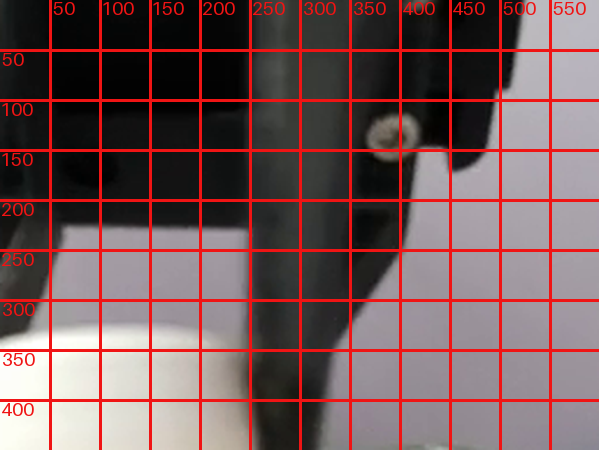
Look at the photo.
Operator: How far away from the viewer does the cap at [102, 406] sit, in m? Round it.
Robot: 0.08
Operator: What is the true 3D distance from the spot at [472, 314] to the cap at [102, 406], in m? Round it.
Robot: 0.78
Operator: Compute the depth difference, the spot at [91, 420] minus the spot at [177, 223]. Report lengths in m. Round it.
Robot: -0.09
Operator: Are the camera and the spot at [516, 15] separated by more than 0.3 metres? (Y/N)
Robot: N
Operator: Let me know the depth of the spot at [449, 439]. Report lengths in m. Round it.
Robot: 0.87
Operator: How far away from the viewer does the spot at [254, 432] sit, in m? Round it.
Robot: 0.09
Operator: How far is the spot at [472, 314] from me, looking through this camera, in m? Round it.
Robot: 0.85
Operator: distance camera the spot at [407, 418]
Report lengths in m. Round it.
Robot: 0.86
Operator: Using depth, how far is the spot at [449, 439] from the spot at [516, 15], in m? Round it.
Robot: 0.73
